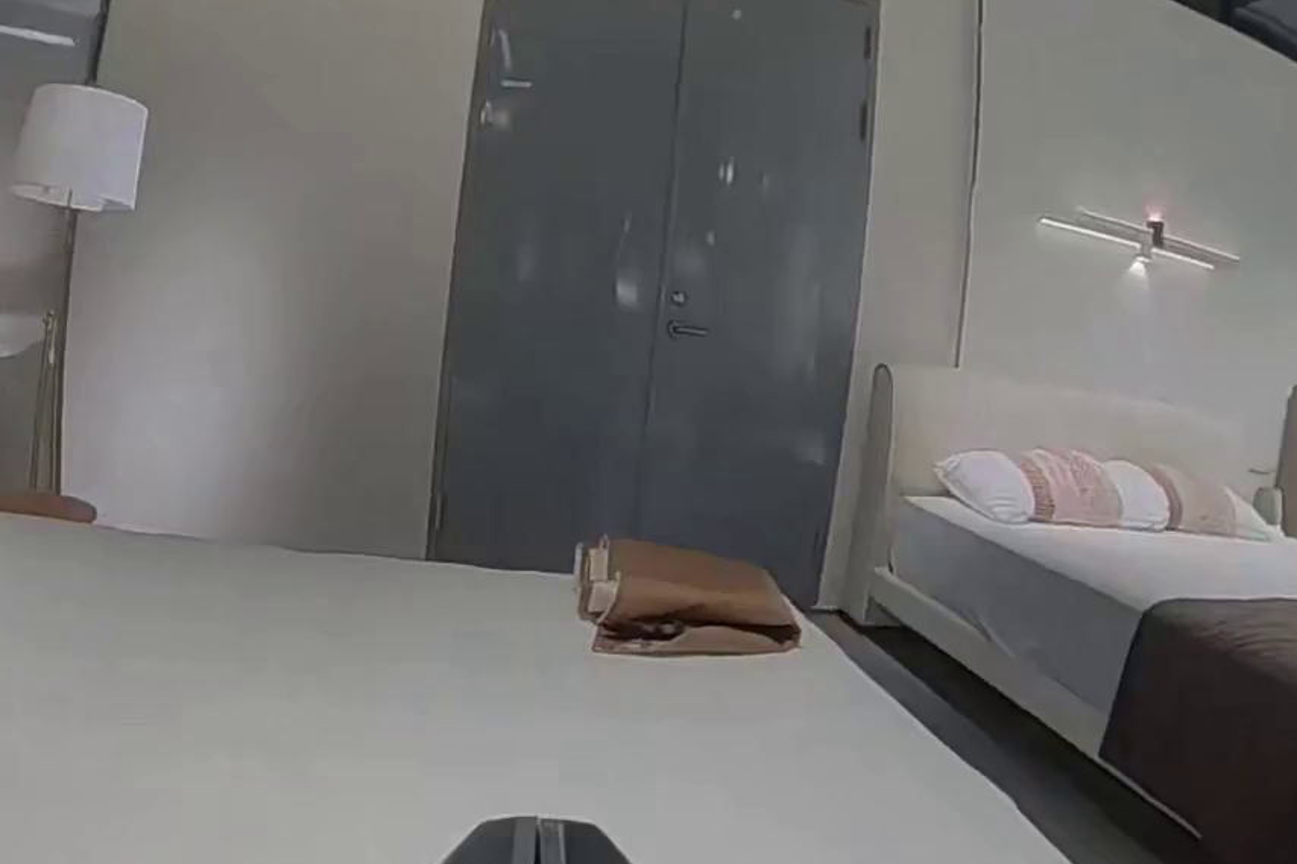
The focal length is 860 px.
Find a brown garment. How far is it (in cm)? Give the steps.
Position in the image: (655, 597)
Endpoints: (578, 594), (790, 604)
Apparent size = √((790 − 578)² + (604 − 594)²) = 212 px
True size ≈ 28.6 cm
Depth = focal length × true size / apparent size = 860 × 28.6 / 212 = 116.0 cm
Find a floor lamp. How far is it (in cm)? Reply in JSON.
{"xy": [78, 152], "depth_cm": 195.9}
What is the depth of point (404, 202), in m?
2.826
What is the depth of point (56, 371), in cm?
272.7
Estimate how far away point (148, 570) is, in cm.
113.2
